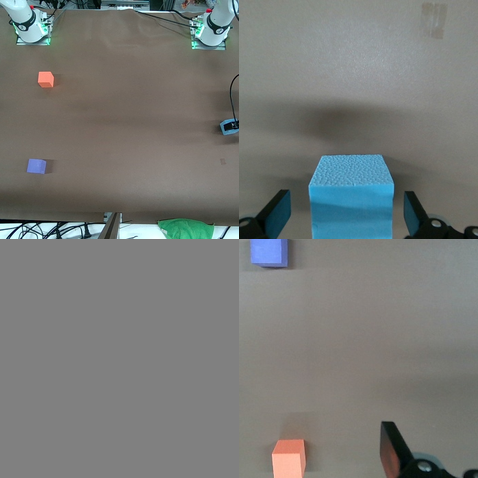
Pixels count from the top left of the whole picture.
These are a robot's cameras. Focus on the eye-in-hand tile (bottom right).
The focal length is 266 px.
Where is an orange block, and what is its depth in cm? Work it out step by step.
Position in the image: (288, 460)
Edge pixels: (272, 460), (305, 460)
Apparent span = 305 - 272 = 33 px
True span ≈ 7.3 cm
Depth = focal length × true span / apparent span = 266 × 7.3 / 33 = 58.8 cm
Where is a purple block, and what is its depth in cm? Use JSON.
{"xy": [267, 249], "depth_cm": 49.8}
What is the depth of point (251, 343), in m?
0.58
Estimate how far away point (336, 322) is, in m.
0.57
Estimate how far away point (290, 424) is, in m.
0.60
